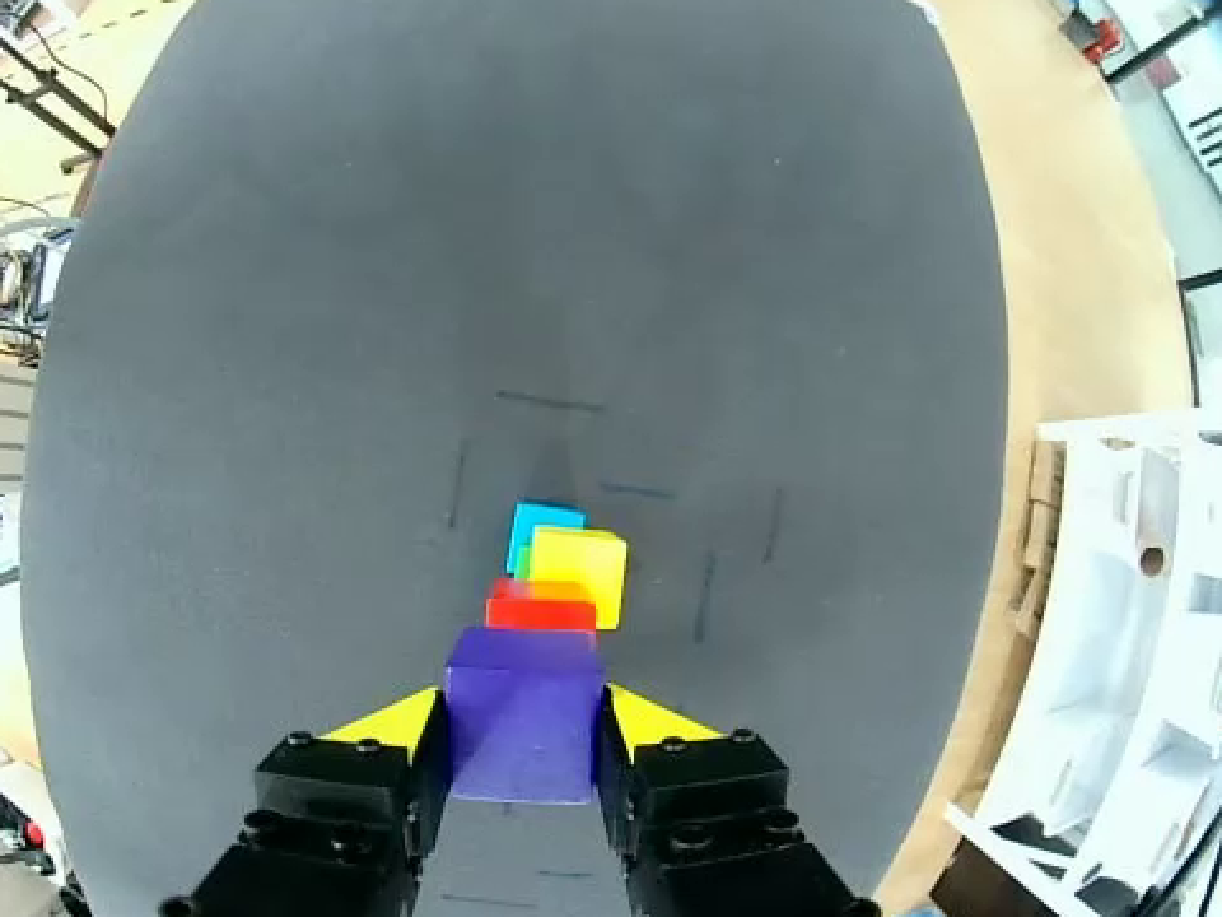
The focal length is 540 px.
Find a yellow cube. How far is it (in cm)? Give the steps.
Pixel: (589, 556)
Edge pixels: (528, 573), (622, 581)
Size in the image = sqrt((622 - 528)**2 + (581 - 573)**2) = 94 px
Actual size ~ 3.1 cm
Depth = focal length * actual size / size in the image = 540 * 3.1 / 94 = 17.8 cm
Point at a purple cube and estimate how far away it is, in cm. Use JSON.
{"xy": [520, 689], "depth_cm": 9.5}
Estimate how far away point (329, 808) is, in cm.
6.5
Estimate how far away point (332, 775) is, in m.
0.067
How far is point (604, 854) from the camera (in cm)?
26.6
